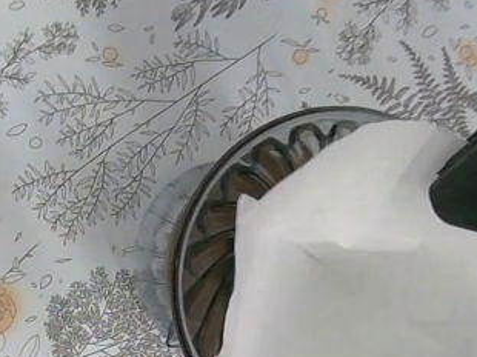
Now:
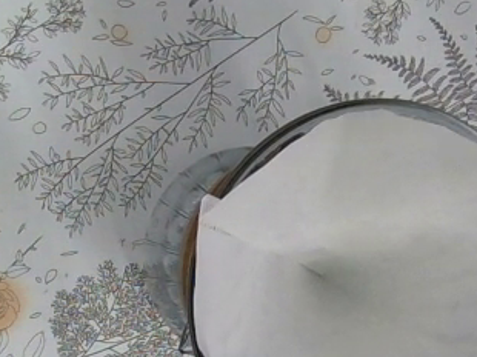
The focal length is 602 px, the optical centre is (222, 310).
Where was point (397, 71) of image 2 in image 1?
[370, 90]
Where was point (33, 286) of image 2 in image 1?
[28, 292]
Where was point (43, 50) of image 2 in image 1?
[39, 70]
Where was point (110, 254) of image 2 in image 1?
[101, 261]
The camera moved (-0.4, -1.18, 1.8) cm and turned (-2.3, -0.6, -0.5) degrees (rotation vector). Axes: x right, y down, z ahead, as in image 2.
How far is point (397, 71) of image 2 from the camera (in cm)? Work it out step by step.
Match in image 1: (370, 90)
Lens distortion: small
Without the rotation = (370, 90) rotated by (2.3, 0.6, 0.5) degrees = (381, 63)
Disparity in x = 381 − 397 = -16 px
Pixels from centre = 381 − 222 = 159 px
Depth = (focal length × move right − pixels from centre × move ahead) ÷ disparity = (602 × (-0.4) − 159 × 1.8) ÷ (-16) = (-240.8 − 286.2) ÷ (-16) = -527 ÷ (-16) = 32.9 cm
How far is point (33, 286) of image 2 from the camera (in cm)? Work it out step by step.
Match in image 1: (28, 292)
Lens distortion: small
Without the rotation = (28, 292) rotated by (2.3, 0.6, 0.5) degrees = (35, 266)
Disparity in y = 266 − 286 = -20 px
Pixels from centre = 266 − 310 = -44 px
Depth = (focal length × move down − pixels from centre × move ahead) ÷ disparity = (602 × (-1.18) − (-44) × 1.8) ÷ (-20) = (-710.36 − (-79.2)) ÷ (-20) = -631.16 ÷ (-20) = 31.6 cm
